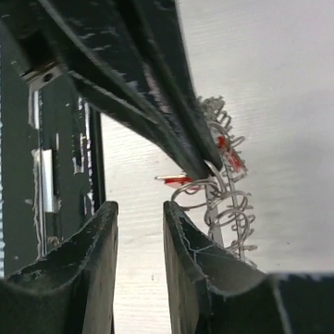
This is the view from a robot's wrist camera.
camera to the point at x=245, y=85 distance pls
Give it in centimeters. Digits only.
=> 35.6
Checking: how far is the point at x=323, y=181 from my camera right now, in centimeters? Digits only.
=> 32.7
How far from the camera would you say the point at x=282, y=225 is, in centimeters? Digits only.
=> 33.0
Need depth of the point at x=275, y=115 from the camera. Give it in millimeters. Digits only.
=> 345
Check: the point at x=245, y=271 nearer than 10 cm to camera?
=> yes
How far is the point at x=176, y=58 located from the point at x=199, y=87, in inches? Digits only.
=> 9.2
